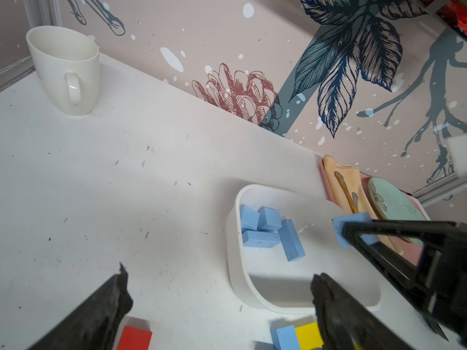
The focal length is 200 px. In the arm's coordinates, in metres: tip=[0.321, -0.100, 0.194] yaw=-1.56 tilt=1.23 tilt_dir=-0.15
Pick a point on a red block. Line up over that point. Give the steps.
Red block: at (134, 338)
Where the gripper would land: (152, 324)
Gap right in the image ≈ -0.018 m
Gap up in the image ≈ -0.013 m
Image right, in the arm's axes = (cos(yaw), sin(yaw)) = (cos(-1.56), sin(-1.56)) = (0.011, -1.000)
Image up, in the arm's axes = (-sin(yaw), cos(yaw)) = (1.000, 0.011)
Move = gap right × image right + gap up × image up = -0.018 × (0.011, -1.000) + (-0.013) × (1.000, 0.011) = (-0.013, 0.018) m
Goal = tip + move = (0.321, -0.100) + (-0.013, 0.018) = (0.308, -0.082) m
Length of the move = √((-0.013)² + 0.018²) = 0.022 m
Lined up before the move (within 0.02 m)? 0.022 ≥ 0.02, so no
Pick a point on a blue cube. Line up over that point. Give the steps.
Blue cube: at (249, 215)
Where the gripper would land: (152, 324)
Gap right in the image ≈ 0.119 m
Gap up in the image ≈ 0.135 m
Image right, in the arm's axes = (cos(yaw), sin(yaw)) = (cos(-1.56), sin(-1.56)) = (0.011, -1.000)
Image up, in the arm's axes = (-sin(yaw), cos(yaw)) = (1.000, 0.011)
Move = gap right × image right + gap up × image up = 0.119 × (0.011, -1.000) + 0.135 × (1.000, 0.011) = (0.136, -0.118) m
Goal = tip + move = (0.321, -0.100) + (0.136, -0.118) = (0.457, -0.218) m
Length of the move = √(0.136² + (-0.118)²) = 0.180 m
Lined up before the move (within 0.02 m)? 0.180 ≥ 0.02, so no
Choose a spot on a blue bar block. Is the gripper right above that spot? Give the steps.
Blue bar block: at (294, 250)
Where the gripper would land: (152, 324)
Gap right in the image ≈ 0.204 m
Gap up in the image ≈ 0.096 m
Image right, in the arm's axes = (cos(yaw), sin(yaw)) = (cos(-1.56), sin(-1.56)) = (0.011, -1.000)
Image up, in the arm's axes = (-sin(yaw), cos(yaw)) = (1.000, 0.011)
Move = gap right × image right + gap up × image up = 0.204 × (0.011, -1.000) + 0.096 × (1.000, 0.011) = (0.098, -0.203) m
Goal = tip + move = (0.321, -0.100) + (0.098, -0.203) = (0.419, -0.303) m
Length of the move = √(0.098² + (-0.203)²) = 0.225 m
Lined up (within 0.02 m)? 0.225 ≥ 0.02, so no
